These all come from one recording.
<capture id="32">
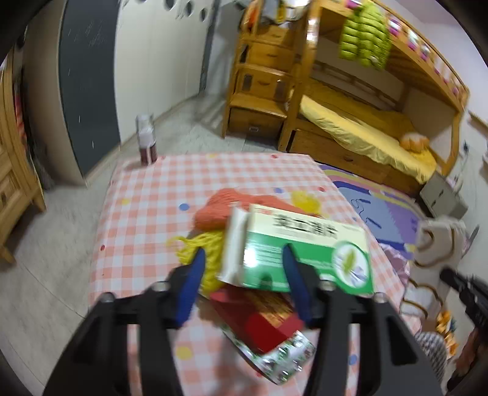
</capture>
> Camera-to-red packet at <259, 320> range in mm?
approximately 141 mm
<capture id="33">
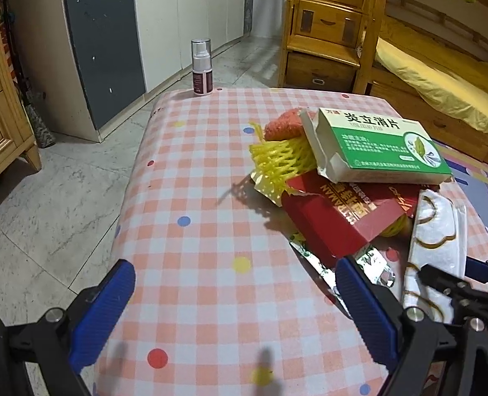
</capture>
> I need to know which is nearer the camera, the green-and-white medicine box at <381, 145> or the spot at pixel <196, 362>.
the spot at pixel <196, 362>
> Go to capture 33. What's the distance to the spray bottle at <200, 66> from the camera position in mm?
approximately 368 mm
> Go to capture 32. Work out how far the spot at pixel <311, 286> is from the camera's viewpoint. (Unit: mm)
approximately 76 mm
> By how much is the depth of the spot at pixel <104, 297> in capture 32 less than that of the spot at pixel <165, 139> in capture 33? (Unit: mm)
256 mm
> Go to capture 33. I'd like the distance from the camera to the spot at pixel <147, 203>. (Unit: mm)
approximately 244 mm
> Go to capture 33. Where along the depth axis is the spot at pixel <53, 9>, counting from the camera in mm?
approximately 532 mm
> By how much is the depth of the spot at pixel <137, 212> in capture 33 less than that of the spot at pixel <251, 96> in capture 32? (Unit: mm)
1113 mm
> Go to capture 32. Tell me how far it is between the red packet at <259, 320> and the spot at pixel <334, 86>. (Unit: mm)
approximately 2805 mm
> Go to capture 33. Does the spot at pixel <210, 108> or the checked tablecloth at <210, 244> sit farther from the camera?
the spot at pixel <210, 108>
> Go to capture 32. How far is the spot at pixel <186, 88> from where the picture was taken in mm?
approximately 1679 mm
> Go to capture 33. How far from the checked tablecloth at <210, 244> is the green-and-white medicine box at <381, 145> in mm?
approximately 172 mm
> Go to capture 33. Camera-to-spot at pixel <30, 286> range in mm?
approximately 542 mm
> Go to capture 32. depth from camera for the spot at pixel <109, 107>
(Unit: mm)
approximately 749 mm
